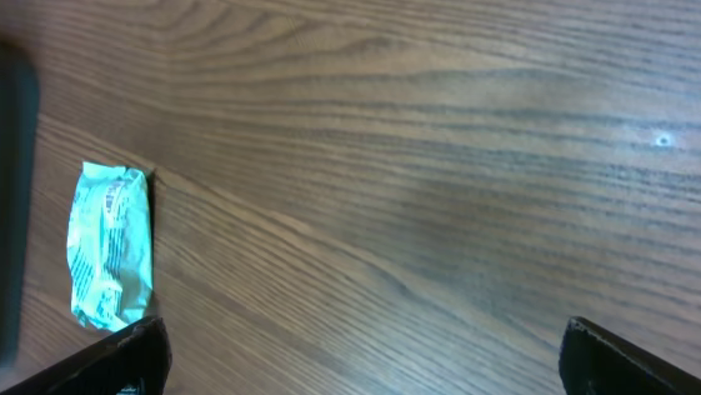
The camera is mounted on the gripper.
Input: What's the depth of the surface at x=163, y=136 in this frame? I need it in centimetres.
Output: 30.3 centimetres
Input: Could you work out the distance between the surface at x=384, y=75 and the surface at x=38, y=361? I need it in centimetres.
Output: 44.6 centimetres
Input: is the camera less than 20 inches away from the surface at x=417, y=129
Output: yes
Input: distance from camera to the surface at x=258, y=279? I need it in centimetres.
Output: 27.6 centimetres
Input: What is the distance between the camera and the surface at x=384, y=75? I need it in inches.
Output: 8.7 inches
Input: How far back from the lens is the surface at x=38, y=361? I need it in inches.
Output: 16.3 inches
